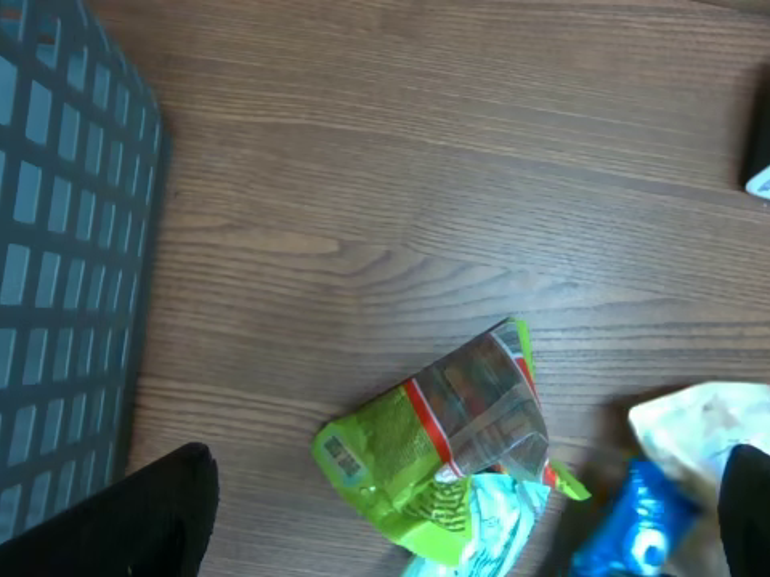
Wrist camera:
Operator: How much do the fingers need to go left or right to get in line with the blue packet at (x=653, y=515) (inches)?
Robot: 4.9 in to the right
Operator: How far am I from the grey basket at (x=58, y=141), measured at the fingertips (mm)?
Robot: 268 mm
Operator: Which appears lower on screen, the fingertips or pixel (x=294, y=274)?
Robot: The fingertips
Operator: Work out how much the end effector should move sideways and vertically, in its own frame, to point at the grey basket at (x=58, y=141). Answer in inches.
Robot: 7.6 in to the left / 1.1 in up
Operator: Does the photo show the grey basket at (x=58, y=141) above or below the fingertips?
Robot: Above
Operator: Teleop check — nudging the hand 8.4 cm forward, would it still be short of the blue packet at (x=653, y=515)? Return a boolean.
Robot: True
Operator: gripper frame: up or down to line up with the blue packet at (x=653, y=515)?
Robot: Down
